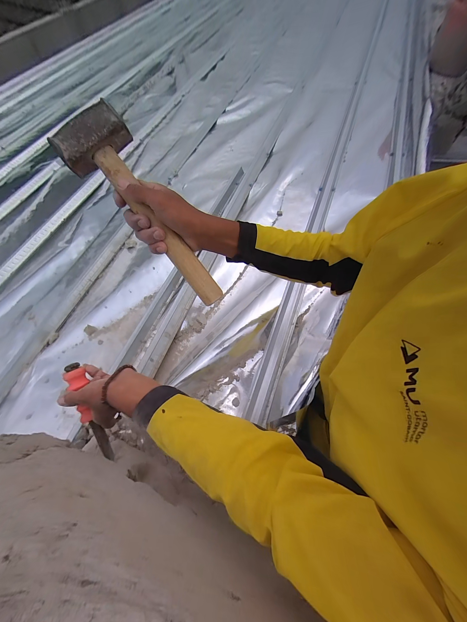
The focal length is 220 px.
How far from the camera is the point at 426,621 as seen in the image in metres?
0.13

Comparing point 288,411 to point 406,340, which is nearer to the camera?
point 406,340

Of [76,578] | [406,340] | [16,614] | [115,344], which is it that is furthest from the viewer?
[115,344]

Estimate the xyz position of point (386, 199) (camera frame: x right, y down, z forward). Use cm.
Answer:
(19.2, -14.0, 27.6)

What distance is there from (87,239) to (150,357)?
66.7 cm

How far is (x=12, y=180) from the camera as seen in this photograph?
1.26 metres

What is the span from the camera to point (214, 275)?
68.8 centimetres

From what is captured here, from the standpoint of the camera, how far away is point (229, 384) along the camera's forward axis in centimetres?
56.0

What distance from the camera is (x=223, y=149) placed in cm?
107.1

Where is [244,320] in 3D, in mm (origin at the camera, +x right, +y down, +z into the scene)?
(31, 27, 634)

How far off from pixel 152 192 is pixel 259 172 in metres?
0.83

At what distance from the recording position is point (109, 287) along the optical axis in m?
0.77

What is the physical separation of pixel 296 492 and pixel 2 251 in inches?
56.93

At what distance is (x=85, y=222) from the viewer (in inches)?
37.93

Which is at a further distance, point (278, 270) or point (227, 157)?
point (227, 157)

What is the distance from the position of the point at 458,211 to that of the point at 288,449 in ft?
1.01

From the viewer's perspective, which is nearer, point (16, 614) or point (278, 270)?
point (16, 614)

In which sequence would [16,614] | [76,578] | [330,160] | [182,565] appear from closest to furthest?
[16,614]
[76,578]
[182,565]
[330,160]

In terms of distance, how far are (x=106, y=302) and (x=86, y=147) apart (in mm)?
537

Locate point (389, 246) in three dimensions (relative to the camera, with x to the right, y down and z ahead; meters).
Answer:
(0.189, -0.079, 0.267)

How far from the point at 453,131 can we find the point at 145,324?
1.19m

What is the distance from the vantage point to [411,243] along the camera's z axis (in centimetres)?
24.8

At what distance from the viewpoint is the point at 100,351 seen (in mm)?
652
